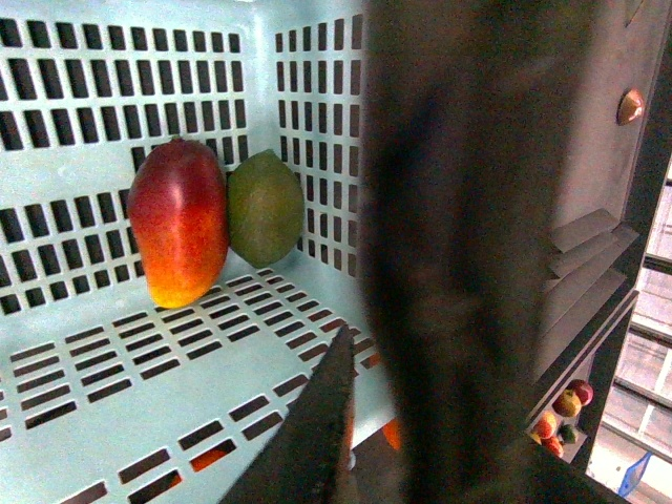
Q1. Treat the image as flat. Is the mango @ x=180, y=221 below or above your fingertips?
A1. The mango @ x=180, y=221 appears above the fingertips in the image.

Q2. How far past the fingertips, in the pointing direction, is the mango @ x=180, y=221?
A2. In the gripper's forward direction, the gap from the tips to the mango @ x=180, y=221 measures 165 millimetres.

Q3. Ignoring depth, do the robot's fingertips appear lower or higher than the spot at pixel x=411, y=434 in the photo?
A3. In the photo, the robot's fingertips appear higher than the spot at pixel x=411, y=434.

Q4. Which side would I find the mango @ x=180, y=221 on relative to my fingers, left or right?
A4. The lateral correction needed for the mango @ x=180, y=221 is to the left.

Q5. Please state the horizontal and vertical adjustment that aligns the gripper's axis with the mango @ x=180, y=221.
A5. The sideways and vertical offset from the gripper's axis to the mango @ x=180, y=221 is 110 millimetres to the left and 47 millimetres down.

